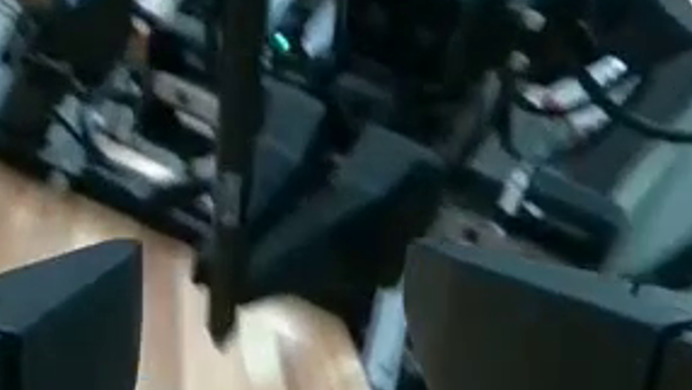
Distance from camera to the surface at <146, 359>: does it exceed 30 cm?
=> yes
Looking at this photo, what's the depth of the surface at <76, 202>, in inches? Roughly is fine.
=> 26
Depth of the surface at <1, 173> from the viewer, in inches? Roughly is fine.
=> 24
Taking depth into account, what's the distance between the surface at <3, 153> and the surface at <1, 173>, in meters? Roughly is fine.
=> 0.03
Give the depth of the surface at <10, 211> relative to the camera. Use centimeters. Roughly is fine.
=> 58
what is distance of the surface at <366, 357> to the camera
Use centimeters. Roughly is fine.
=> 72
